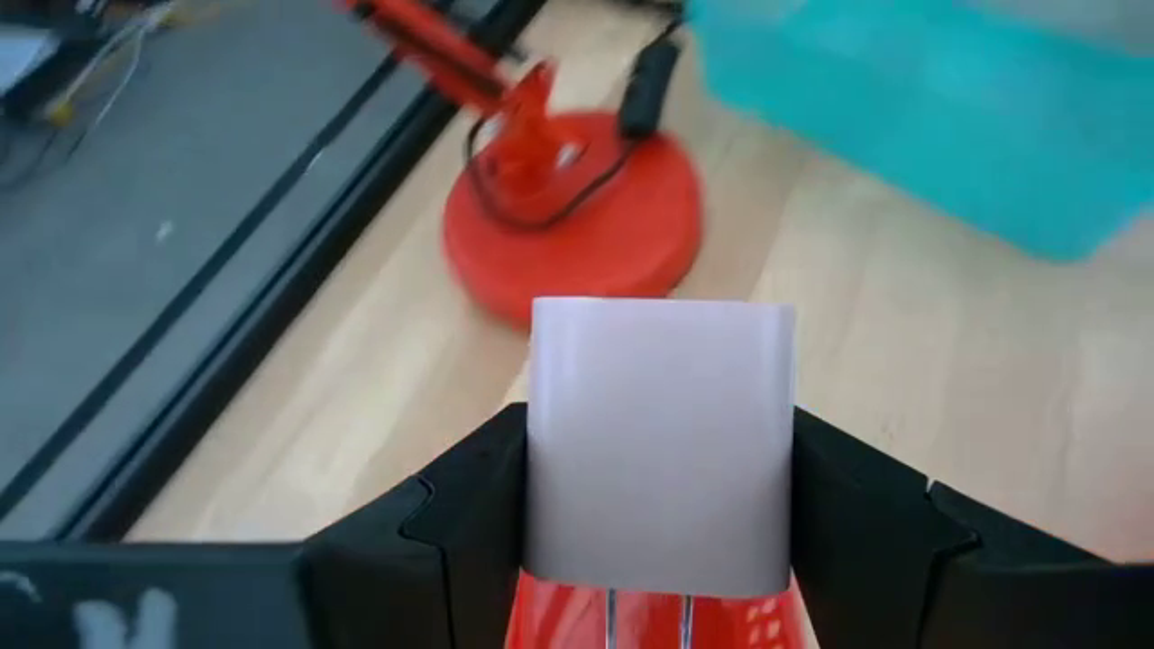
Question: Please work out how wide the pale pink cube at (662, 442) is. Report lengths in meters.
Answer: 0.038

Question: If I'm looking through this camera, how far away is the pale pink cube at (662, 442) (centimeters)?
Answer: 8.2

